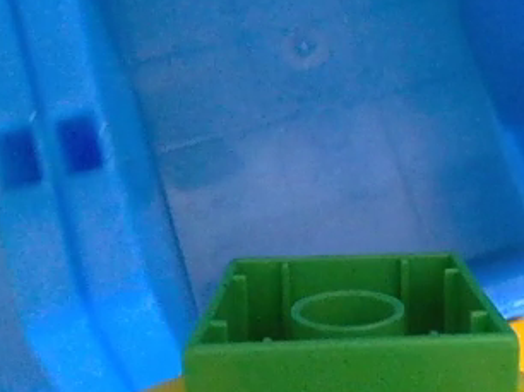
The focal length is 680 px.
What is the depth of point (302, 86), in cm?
24.5
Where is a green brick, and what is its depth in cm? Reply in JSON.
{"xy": [351, 380], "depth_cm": 6.4}
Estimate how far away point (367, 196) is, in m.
0.241
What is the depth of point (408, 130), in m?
0.248
